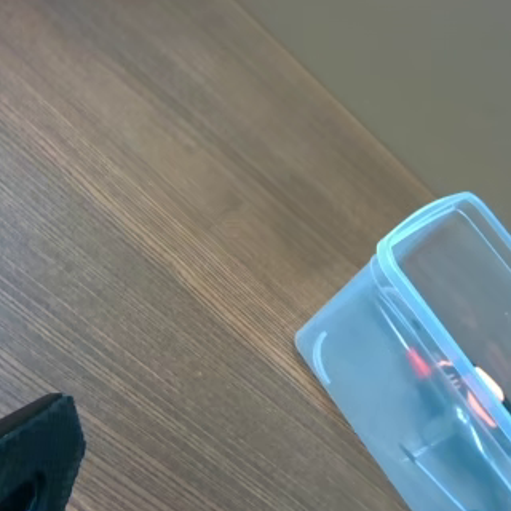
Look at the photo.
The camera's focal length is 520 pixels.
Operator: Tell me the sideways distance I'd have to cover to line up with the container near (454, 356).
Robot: 6.0 cm to the right
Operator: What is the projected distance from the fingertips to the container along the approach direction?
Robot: around 12.9 cm
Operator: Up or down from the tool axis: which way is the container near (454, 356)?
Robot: down
